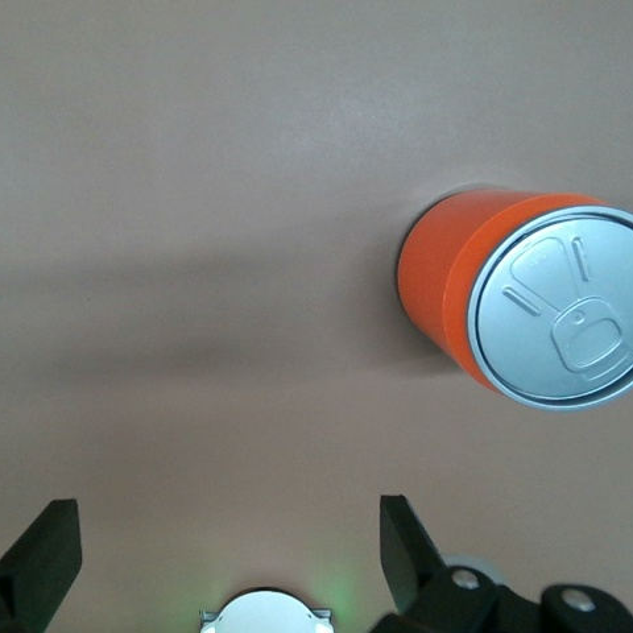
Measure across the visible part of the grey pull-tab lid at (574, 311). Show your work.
Actual size ≈ 16.2 cm
Opposite edges: (574, 207), (574, 408)
Apparent size = 408 - 207 = 201 px
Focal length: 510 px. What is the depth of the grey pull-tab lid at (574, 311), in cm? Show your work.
Depth = focal length * actual size / apparent size = 510 * 16.2 / 201 = 41.1 cm
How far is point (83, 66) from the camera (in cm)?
54.5
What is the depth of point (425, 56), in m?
0.53
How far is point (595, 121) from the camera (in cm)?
54.3
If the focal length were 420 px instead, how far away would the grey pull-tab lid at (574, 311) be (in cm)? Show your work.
Depth = focal length * actual size / apparent size = 420 * 16.2 / 201 = 33.9 cm
